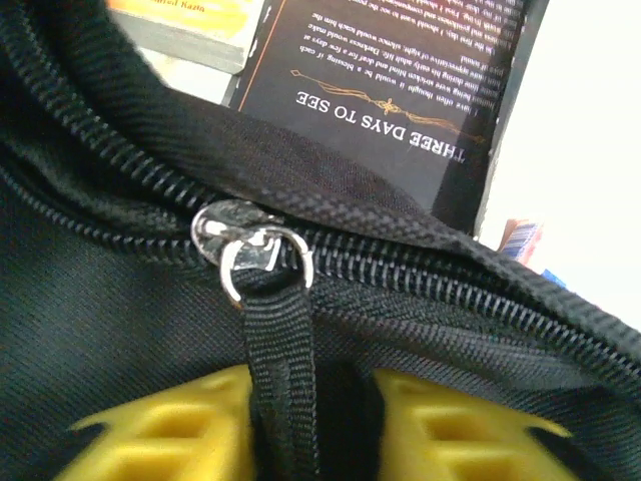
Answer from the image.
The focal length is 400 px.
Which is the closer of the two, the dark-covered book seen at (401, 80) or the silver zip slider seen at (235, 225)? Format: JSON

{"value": "silver zip slider"}

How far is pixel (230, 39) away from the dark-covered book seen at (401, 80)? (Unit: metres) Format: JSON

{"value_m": 0.083}

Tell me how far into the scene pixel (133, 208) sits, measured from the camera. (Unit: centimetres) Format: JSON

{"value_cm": 6.1}

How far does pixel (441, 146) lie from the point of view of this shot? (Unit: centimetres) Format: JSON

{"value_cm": 19.0}

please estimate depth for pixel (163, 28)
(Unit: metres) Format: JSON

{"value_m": 0.172}

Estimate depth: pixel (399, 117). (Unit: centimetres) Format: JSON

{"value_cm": 19.1}

